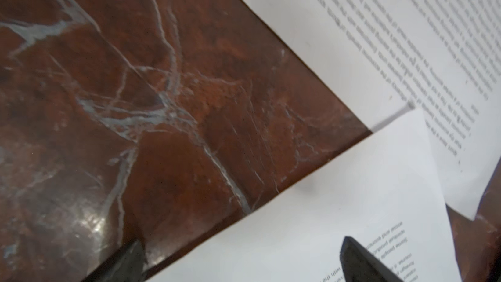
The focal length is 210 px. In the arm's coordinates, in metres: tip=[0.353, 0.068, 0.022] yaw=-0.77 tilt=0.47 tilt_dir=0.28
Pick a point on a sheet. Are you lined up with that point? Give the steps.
Sheet: at (267, 268)
Spot straight below the gripper: (232, 234)
Gap right in the picture ≈ 0.019 m
Gap up in the picture ≈ -0.022 m
Picture right, in the arm's axes = (cos(yaw), sin(yaw)) = (cos(-0.77), sin(-0.77)) = (0.718, -0.696)
Picture up, in the arm's axes = (-sin(yaw), cos(yaw)) = (0.696, 0.718)
Move = gap right × picture right + gap up × picture up = 0.019 × (0.718, -0.696) + (-0.022) × (0.696, 0.718) = (-0.002, -0.029) m
New position = tip + move = (0.353, 0.068) + (-0.002, -0.029) = (0.351, 0.039) m
Length of the move = √((-0.002)² + (-0.029)²) = 0.029 m
Lined up (within 0.02 m)? 0.029 ≥ 0.02, so no
